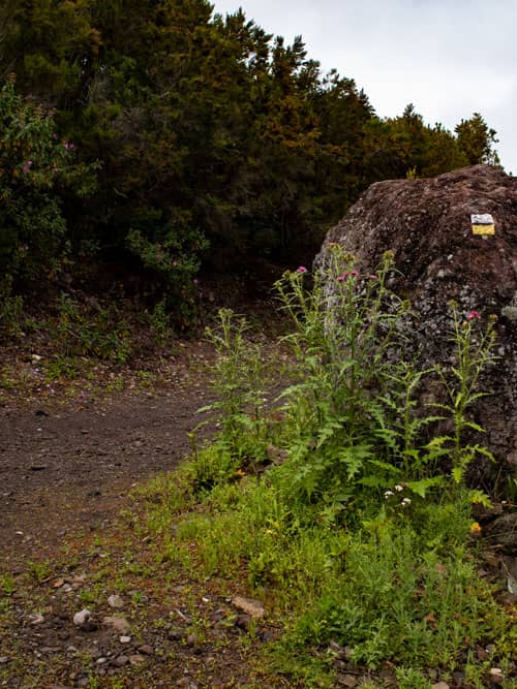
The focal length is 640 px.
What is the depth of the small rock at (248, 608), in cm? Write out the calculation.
Edge pixels: (231, 597), (265, 615)
True size: about 18.3 cm
Size in the image = sqrt((265 - 231)^2 + (615 - 597)^2) = 38 px
Distance = focal length * true size / size in the image = 640 * 18.3 / 38 = 308.2 cm
